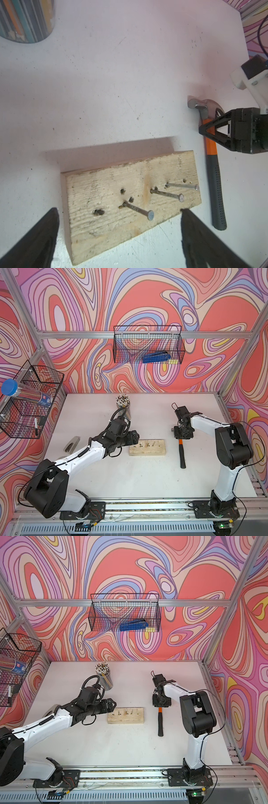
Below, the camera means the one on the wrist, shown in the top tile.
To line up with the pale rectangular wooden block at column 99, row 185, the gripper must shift left.
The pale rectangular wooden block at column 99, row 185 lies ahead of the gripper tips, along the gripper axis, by 5.7 cm.
